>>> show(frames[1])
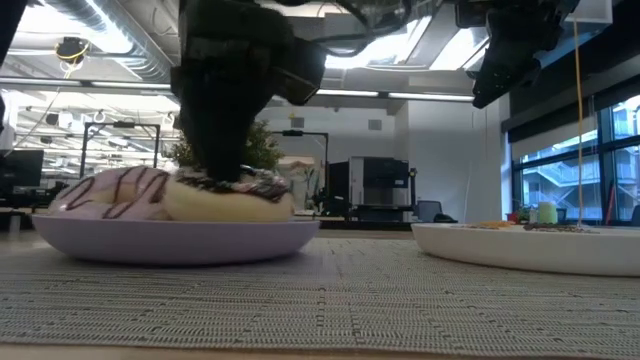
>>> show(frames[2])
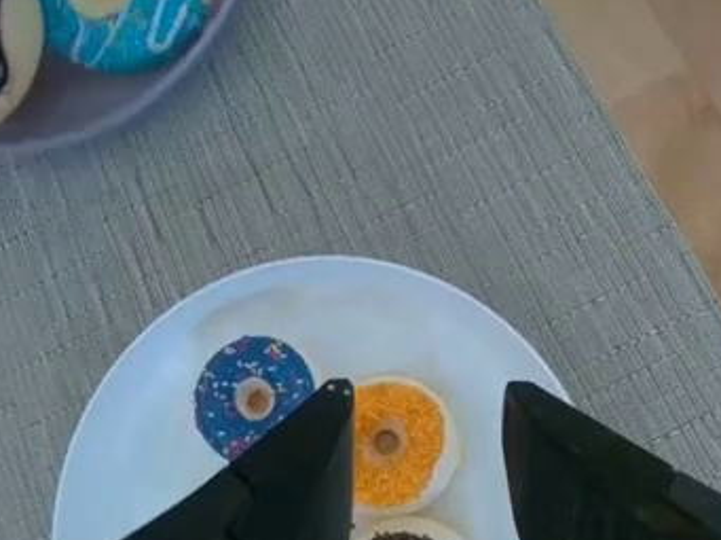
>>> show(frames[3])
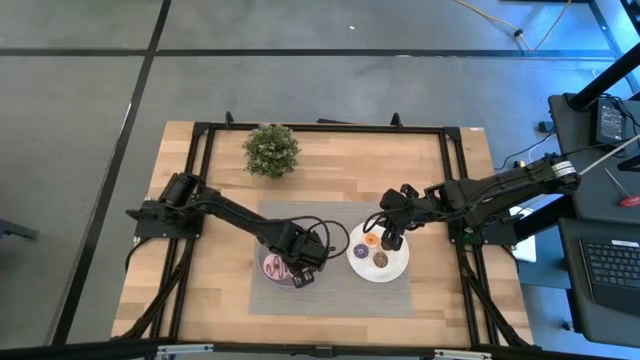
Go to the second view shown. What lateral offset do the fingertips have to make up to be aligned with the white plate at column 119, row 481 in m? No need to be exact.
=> left by 0.11
